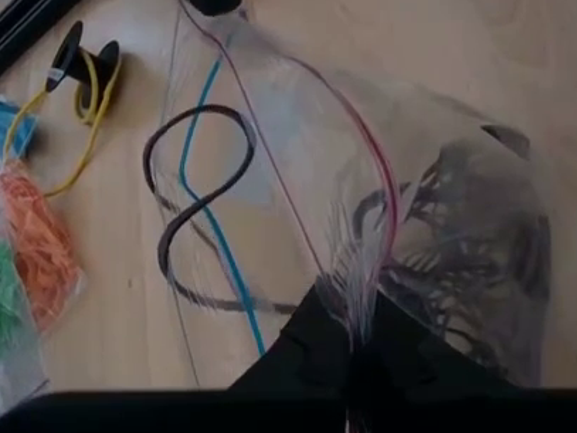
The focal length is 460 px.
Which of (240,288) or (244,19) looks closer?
(240,288)

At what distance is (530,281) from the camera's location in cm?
17.6

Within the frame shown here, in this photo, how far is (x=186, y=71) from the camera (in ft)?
1.181

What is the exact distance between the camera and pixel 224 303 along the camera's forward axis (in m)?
0.275

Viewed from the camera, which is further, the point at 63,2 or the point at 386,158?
the point at 63,2

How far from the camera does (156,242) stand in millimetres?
325

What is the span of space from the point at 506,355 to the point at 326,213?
0.110 metres

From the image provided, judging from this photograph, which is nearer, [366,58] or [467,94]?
[467,94]

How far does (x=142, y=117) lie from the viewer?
1.235 feet

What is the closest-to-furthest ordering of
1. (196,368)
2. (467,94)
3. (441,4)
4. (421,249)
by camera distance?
(421,249) → (467,94) → (441,4) → (196,368)

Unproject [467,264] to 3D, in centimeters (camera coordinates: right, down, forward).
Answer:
(7.2, 1.9, 18.2)

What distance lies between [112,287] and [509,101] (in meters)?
0.285

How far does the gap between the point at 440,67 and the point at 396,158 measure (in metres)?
0.058

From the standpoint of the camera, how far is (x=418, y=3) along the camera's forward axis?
25.4cm

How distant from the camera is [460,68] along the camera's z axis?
229 millimetres

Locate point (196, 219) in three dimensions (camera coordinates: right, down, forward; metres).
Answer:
(-0.061, 0.002, 0.308)

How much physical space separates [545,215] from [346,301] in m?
0.139

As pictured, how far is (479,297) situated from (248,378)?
14.2cm

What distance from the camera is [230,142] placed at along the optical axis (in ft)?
1.008

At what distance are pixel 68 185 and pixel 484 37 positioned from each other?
35.0 centimetres

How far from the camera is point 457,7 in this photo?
9.42 inches

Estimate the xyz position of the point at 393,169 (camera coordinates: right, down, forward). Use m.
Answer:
(0.051, -0.023, 0.221)

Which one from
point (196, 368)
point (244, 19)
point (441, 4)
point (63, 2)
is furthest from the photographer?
point (63, 2)
